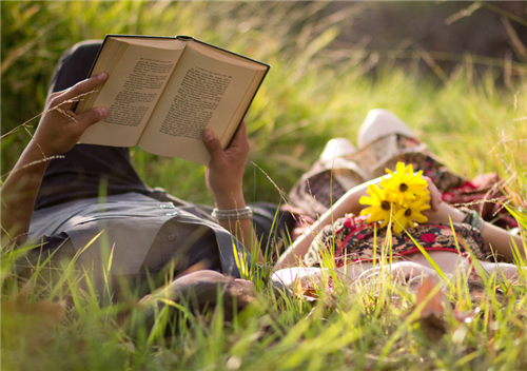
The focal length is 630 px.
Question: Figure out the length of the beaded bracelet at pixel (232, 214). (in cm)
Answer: 6.4 cm

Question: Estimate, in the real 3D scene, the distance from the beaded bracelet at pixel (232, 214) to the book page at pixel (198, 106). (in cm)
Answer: 17.6 cm

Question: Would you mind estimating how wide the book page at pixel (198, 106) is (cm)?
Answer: 12.2 cm

